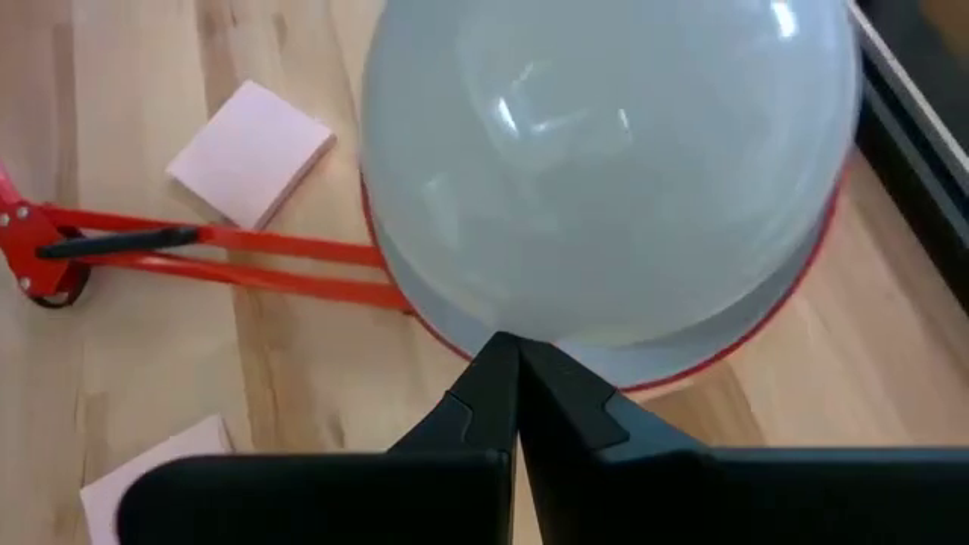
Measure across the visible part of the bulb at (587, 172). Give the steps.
Actual span ≈ 9.2 cm
Edges: (365, 172), (838, 172)
Apparent span = 838 − 365 = 473 px
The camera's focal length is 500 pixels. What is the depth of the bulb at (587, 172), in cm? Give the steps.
Depth = focal length × actual span ÷ apparent span = 500 × 9.2 ÷ 473 = 9.7 cm
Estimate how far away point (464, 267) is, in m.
0.103
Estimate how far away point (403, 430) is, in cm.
24.0
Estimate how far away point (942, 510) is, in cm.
3.6
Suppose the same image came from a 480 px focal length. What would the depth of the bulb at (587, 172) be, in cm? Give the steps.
Depth = focal length × actual span ÷ apparent span = 480 × 9.2 ÷ 473 = 9.3 cm
